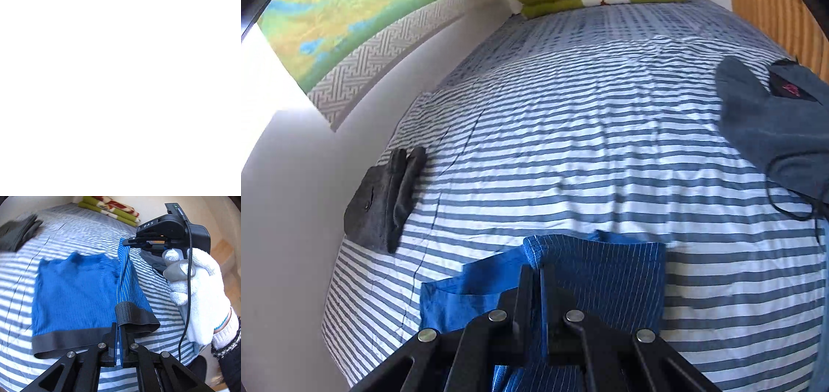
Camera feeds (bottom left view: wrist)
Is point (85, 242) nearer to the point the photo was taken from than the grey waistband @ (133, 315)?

no

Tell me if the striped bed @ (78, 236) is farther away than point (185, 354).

yes

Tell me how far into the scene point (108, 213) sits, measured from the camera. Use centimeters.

104.1

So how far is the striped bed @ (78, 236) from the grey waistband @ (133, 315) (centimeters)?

39.3

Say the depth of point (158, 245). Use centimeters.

19.4

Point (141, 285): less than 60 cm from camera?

yes

